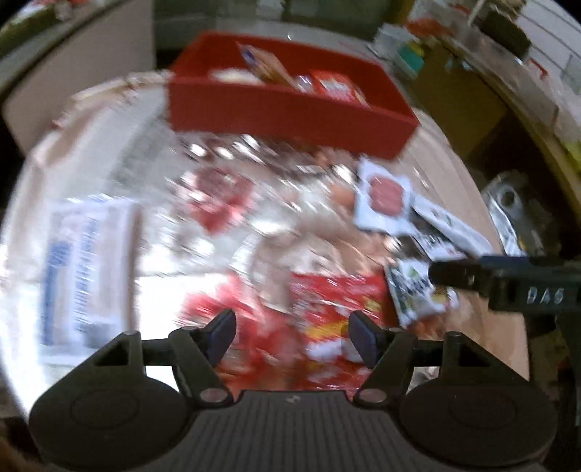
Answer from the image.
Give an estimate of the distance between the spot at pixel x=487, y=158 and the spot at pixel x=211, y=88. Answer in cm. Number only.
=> 75.4
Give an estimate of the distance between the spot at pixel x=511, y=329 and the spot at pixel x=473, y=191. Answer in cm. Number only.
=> 21.8
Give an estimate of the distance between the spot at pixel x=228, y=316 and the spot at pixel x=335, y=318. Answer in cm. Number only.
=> 11.0
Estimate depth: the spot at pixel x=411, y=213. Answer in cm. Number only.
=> 27.0
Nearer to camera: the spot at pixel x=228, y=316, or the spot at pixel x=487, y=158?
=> spot at pixel x=228, y=316
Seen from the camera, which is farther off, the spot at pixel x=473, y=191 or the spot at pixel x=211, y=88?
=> spot at pixel x=473, y=191
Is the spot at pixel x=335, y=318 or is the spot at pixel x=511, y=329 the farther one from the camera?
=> spot at pixel x=511, y=329
